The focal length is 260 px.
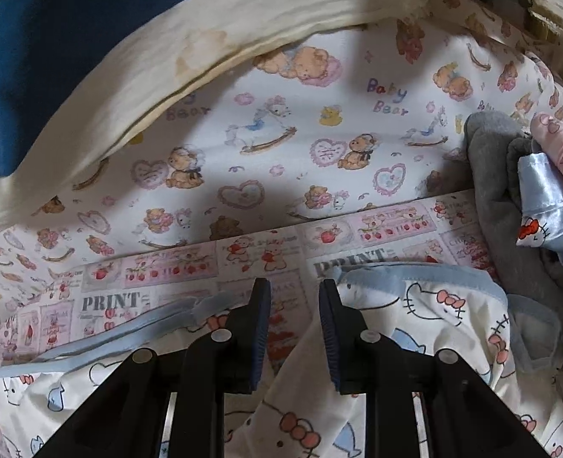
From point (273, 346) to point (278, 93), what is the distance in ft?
0.475

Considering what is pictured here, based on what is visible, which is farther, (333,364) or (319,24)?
(319,24)

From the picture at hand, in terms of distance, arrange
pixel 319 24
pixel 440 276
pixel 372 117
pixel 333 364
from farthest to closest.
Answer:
pixel 372 117 > pixel 440 276 > pixel 319 24 > pixel 333 364

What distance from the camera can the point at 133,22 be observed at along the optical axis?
0.209 ft

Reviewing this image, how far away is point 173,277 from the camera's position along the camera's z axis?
16.7 centimetres

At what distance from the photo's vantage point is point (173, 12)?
0.074 metres

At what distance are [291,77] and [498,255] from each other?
19.6 cm

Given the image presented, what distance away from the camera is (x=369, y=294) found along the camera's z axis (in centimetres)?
13.3

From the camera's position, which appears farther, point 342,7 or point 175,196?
point 175,196

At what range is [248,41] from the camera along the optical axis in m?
0.099

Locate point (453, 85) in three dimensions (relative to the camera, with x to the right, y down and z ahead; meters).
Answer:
(0.131, -0.108, 0.145)

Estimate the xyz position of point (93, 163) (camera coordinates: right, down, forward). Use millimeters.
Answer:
(-86, -29, 94)

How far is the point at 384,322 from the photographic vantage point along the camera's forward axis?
12.5 cm

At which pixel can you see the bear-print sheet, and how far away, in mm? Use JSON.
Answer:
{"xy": [292, 138], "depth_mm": 168}

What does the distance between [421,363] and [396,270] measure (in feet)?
0.251

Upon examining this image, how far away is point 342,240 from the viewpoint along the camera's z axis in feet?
0.612

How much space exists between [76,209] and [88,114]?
0.426 feet

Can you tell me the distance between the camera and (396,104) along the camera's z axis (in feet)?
0.498
